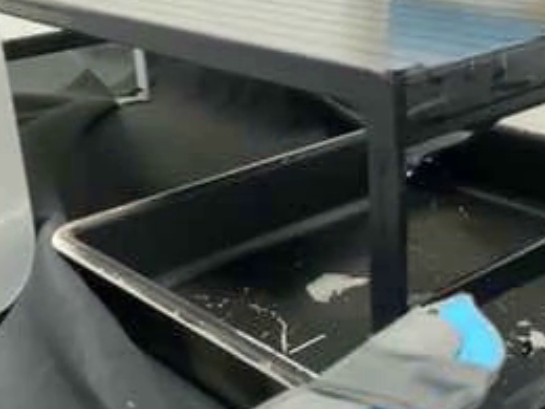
Question: Where along the depth axis is point [309, 332], counting from the camera? Give it in meters. A rough figure will do. Number only.
Answer: 0.44

Question: In terms of depth, which comes first from the camera: point [114, 280] or point [294, 187]?
Answer: point [114, 280]

Question: Point [437, 66] — depth? Give it in meters. A rough figure will do. Number only.
Answer: 0.28

Question: Need depth of point [430, 175] from the camera. Give it in meters. A rough figure will do. Number only.
Answer: 0.62

